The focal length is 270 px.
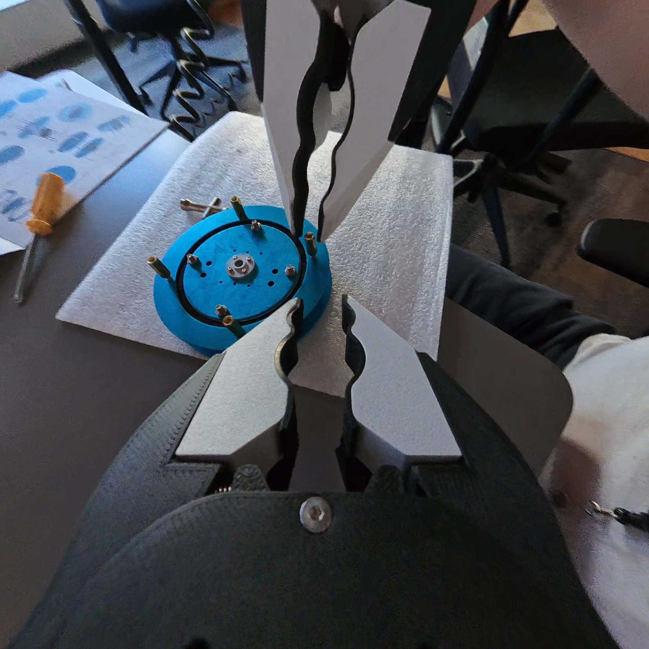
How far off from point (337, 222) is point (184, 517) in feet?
0.479

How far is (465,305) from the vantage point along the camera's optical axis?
321mm

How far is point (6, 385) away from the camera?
0.192 metres

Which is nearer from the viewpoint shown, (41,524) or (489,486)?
(489,486)

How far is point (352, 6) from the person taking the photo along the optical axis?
12.0cm

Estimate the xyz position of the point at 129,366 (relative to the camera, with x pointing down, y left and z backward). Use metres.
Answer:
(0.030, 0.137, -0.191)

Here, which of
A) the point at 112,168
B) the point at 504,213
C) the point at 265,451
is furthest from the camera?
the point at 504,213

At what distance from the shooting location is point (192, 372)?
0.608 feet

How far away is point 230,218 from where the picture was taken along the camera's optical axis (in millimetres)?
207

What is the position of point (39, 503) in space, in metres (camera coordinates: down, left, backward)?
(0.103, 0.164, -0.157)

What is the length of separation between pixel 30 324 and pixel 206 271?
15.6 centimetres

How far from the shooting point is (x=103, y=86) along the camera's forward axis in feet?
6.148

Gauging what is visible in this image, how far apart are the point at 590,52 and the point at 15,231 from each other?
0.487 metres

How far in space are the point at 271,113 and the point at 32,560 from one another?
26.2 cm

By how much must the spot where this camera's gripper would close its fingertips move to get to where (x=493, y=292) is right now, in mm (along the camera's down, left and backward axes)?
(-24, -204, -175)

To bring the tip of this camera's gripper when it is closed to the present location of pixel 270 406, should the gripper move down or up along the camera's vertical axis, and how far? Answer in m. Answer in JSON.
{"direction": "down", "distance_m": 0.037}

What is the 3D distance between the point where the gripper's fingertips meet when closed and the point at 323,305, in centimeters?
3.2

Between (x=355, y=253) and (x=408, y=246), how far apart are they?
0.043 metres

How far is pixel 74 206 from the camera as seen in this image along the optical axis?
0.273 meters

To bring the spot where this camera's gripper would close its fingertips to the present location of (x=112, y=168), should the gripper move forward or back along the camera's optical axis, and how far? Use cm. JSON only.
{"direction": "forward", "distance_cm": 14.2}

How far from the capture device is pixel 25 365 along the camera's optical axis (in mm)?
198

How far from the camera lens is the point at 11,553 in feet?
0.482

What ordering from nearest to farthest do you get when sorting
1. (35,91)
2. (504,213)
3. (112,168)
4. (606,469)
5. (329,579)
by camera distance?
(329,579), (606,469), (112,168), (35,91), (504,213)

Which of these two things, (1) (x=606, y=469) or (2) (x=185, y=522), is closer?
(2) (x=185, y=522)

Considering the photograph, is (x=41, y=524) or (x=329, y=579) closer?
(x=329, y=579)

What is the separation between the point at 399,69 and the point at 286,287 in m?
0.117

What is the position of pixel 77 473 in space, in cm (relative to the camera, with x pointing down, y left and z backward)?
(8.9, 14.7, -16.2)
